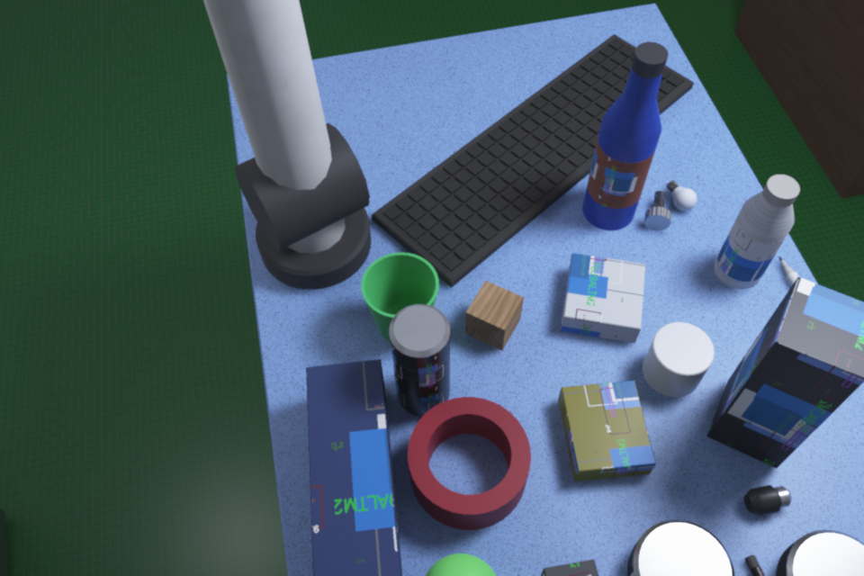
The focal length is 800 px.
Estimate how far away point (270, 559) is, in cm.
147.7
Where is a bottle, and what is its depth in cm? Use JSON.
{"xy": [758, 233], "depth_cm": 78.2}
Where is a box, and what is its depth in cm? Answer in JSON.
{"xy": [793, 373], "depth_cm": 62.9}
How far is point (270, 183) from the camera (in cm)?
76.1
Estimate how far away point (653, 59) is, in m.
0.722
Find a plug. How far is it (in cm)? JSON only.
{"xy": [767, 499], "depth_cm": 71.3}
